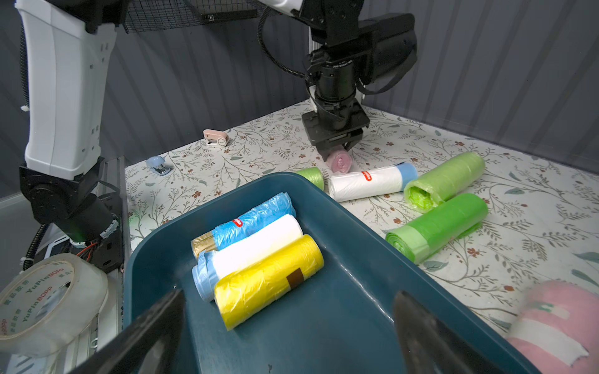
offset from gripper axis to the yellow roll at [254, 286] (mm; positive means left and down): +41, +110
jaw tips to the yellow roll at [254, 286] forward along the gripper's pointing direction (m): 0.097
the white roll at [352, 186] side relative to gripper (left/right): right
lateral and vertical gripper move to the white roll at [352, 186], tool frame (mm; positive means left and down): -102, +74
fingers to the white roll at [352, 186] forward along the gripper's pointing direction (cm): 25.5
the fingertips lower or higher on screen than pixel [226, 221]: lower
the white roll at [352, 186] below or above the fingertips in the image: above
